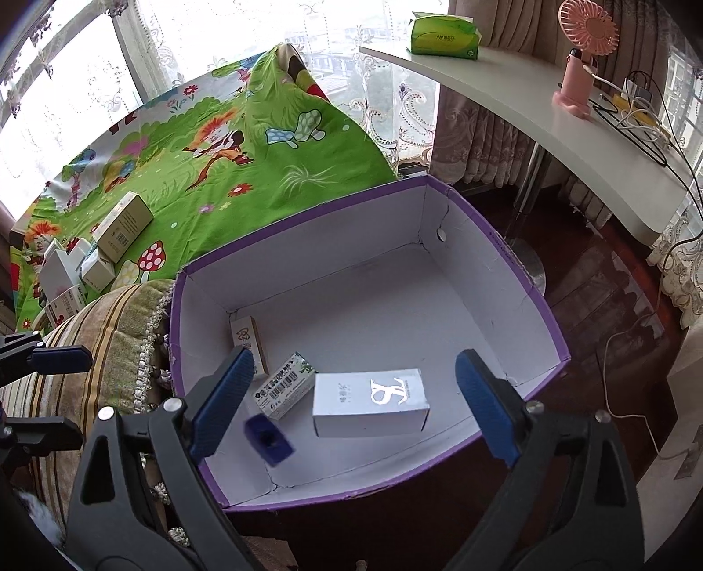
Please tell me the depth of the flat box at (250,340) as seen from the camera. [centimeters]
Roughly 29.6 centimeters from the viewpoint.
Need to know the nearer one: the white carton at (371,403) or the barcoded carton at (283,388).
I'd say the white carton.
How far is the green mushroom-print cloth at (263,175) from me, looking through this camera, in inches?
13.1 inches.
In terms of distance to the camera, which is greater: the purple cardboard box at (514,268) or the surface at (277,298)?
That's the surface at (277,298).
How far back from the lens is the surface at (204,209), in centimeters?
It's 30.6 centimeters away.
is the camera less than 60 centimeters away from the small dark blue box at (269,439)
Yep
